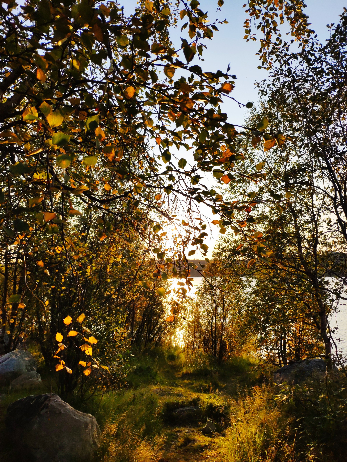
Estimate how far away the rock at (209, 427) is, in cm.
577.3
